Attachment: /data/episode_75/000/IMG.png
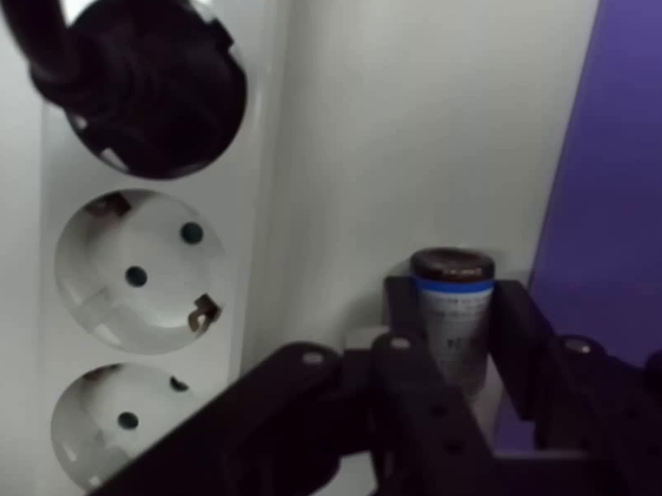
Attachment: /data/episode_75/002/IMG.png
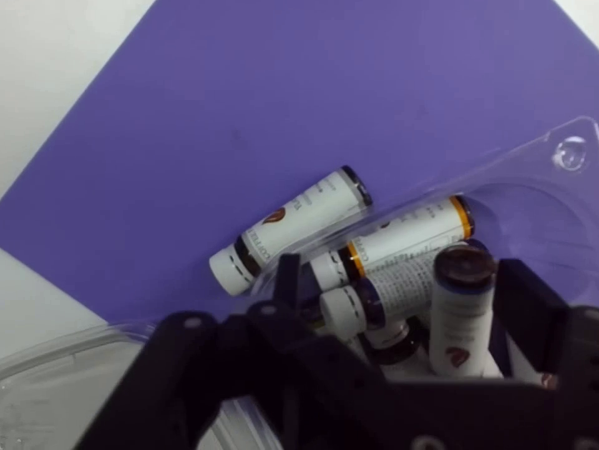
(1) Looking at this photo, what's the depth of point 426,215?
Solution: 21.2cm.
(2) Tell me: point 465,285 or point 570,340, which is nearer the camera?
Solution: Point 570,340.
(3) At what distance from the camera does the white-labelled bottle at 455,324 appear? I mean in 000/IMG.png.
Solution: 16.2cm.
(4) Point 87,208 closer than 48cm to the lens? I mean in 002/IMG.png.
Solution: Yes.
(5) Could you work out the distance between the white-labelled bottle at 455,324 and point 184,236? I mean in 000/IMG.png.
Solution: 7.5cm.
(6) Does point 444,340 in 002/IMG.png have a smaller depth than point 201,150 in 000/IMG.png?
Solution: No.
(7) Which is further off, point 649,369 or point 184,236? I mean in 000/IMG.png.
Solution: Point 184,236.
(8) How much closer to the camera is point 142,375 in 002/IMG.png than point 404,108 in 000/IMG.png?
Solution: 7.5cm.
